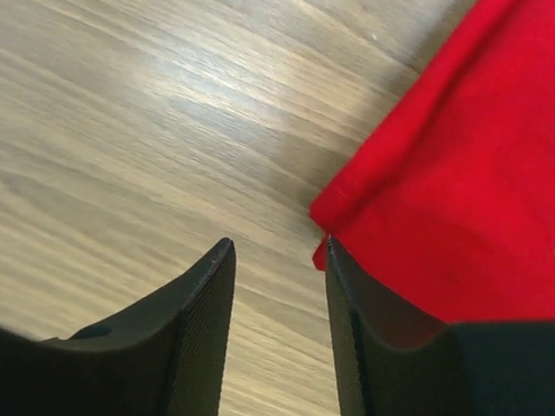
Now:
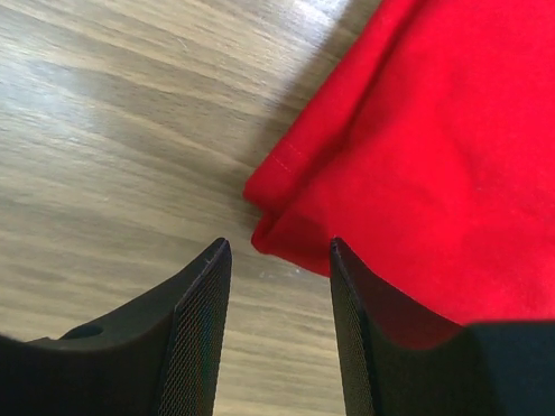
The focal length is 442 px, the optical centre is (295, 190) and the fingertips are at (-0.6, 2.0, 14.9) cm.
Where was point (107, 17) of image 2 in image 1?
[227, 66]
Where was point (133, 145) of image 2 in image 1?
[239, 167]
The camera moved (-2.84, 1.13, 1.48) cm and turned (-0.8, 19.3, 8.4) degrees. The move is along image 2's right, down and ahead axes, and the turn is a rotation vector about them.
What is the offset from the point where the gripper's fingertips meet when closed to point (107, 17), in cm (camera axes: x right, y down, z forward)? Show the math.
In image 1: (227, 66)
Lens distortion: small
Corrected for the turn = (227, 66) rotated by (0.8, -19.3, -8.4) degrees = (38, 68)
Disparity in x = 38 − 107 = -69 px
Pixels from centre = 38 − 295 = -257 px
Depth = (focal length × move right − pixels from centre × move ahead) / disparity = (442 × (-2.84) − (-257) × 1.48) / (-69) = (-1255.28 − (-380.36)) / (-69) = -874.92 / (-69) = 12.7 cm
Right of the camera = (x − centre x) × depth / focal length = (107 − 295) × 12.7 / 442 = -5.4 cm
Down from the camera = (y − centre y) × depth / focal length = (17 − 190) × 12.7 / 442 = -5.0 cm
From the fingertips = (right, down, depth) − fingertips = (-5.4, -5.0, 12.7) − (-0.6, 2.0, 14.9) = (-4.8, -7.0, -2.2) cm
Between the fingers? no
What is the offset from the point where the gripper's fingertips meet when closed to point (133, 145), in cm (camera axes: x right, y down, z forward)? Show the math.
In image 1: (239, 167)
Lens distortion: small
Corrected for the turn = (239, 167) rotated by (0.8, -19.3, -8.4) degrees = (71, 179)
Disparity in x = 71 − 133 = -62 px
Pixels from centre = 71 − 295 = -224 px
Depth = (focal length × move right − pixels from centre × move ahead) / disparity = (442 × (-2.84) − (-224) × 1.48) / (-62) = (-1255.28 − (-331.52)) / (-62) = -923.76 / (-62) = 14.9 cm
Right of the camera = (x − centre x) × depth / focal length = (133 − 295) × 14.9 / 442 = -5.5 cm
Down from the camera = (y − centre y) × depth / focal length = (145 − 190) × 14.9 / 442 = -1.5 cm
From the fingertips = (right, down, depth) − fingertips = (-5.5, -1.5, 14.9) − (-0.6, 2.0, 14.9) = (-4.9, -3.5, 0.0) cm
Between the fingers? no
